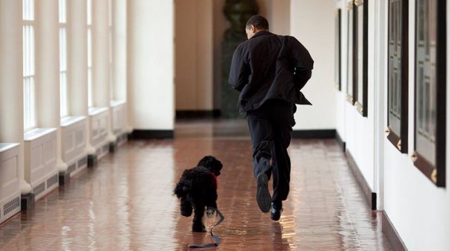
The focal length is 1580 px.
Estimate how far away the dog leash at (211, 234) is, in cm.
1218.7
